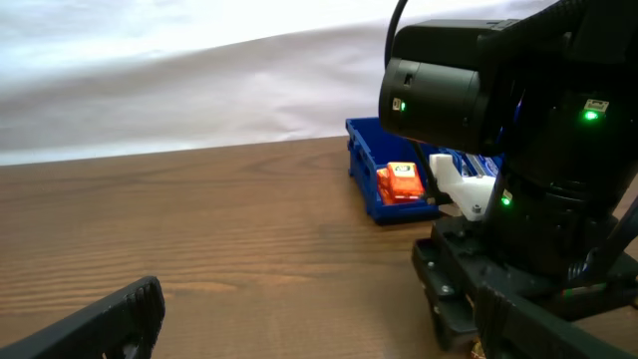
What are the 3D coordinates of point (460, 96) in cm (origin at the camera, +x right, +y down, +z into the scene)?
(7.3, -4.2, 15.9)

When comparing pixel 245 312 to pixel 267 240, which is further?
pixel 267 240

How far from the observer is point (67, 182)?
52.1 cm

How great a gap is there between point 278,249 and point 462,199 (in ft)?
0.677

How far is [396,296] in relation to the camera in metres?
0.303

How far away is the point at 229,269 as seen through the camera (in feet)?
1.124

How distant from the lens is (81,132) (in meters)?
0.581

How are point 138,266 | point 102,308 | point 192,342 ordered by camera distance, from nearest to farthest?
point 102,308 < point 192,342 < point 138,266

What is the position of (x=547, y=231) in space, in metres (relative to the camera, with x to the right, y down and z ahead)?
(0.121, 0.026, 0.164)

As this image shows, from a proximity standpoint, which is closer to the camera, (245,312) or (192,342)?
(192,342)

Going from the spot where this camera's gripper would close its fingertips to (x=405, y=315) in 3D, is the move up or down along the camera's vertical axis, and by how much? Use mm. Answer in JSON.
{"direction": "down", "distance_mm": 84}

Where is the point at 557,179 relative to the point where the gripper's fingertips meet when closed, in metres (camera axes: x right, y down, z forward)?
(0.116, -0.036, 0.055)

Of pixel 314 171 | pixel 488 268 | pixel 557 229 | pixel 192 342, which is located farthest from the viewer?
pixel 314 171

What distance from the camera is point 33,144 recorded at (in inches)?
22.95

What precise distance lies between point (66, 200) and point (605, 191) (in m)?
0.598

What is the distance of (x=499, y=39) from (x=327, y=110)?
0.462m

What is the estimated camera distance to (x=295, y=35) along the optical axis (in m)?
0.526

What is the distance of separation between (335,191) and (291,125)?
0.199 m

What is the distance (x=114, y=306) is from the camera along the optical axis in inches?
3.12

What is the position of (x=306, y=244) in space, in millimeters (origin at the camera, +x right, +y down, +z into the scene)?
(-7, 74, 372)

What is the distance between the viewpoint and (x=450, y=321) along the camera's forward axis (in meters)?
0.187

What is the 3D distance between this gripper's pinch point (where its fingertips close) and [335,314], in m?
0.213

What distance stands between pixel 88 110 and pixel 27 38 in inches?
5.02

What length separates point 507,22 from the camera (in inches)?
6.14

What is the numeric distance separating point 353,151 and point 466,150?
10.95 inches

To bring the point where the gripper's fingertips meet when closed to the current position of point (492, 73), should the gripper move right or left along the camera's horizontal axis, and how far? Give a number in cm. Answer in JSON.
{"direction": "right", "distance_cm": 8.4}

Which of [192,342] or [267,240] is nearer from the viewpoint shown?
[192,342]
